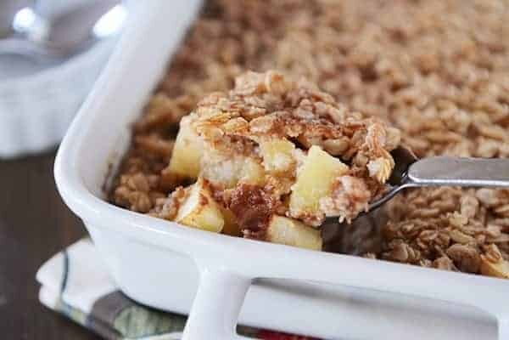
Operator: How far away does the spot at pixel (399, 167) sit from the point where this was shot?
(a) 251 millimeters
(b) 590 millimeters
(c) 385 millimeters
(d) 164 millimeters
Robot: (c) 385 millimeters
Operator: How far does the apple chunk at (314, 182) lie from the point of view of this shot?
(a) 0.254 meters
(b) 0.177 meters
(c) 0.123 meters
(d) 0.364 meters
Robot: (d) 0.364 meters
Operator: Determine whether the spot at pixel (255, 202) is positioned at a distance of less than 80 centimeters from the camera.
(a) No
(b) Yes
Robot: (b) Yes
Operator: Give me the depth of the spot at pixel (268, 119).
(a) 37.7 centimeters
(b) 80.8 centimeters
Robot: (a) 37.7 centimeters
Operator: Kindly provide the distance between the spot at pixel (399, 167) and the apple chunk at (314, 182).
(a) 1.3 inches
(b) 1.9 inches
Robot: (a) 1.3 inches
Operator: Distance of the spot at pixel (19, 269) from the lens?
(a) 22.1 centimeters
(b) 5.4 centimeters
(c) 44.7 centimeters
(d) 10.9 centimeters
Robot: (c) 44.7 centimeters
